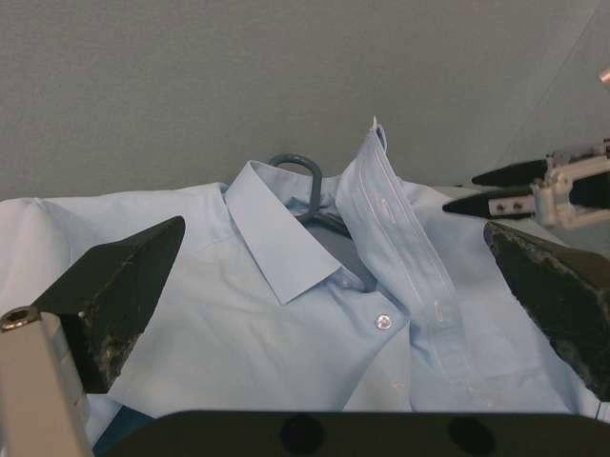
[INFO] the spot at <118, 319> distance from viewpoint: 4.1 inches
